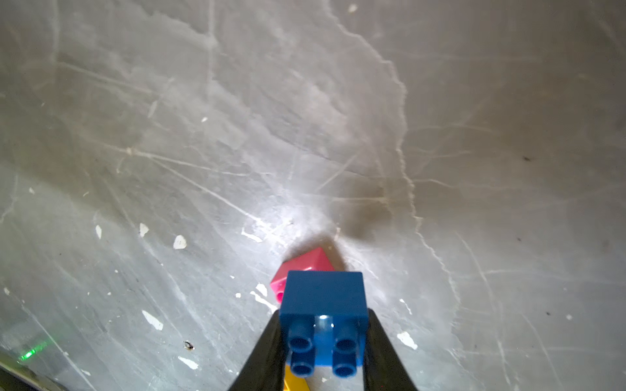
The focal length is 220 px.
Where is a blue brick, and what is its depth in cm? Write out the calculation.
Pixel: (324, 319)
Edges: (281, 323), (368, 324)
Span in pixels = sqrt((368 - 281)**2 + (324 - 323)**2) = 87 px
Actual span ~ 3.1 cm
Depth = focal length * actual span / span in pixels = 220 * 3.1 / 87 = 7.8 cm
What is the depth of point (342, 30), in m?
0.102
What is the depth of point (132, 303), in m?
0.188
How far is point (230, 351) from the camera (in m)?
0.183
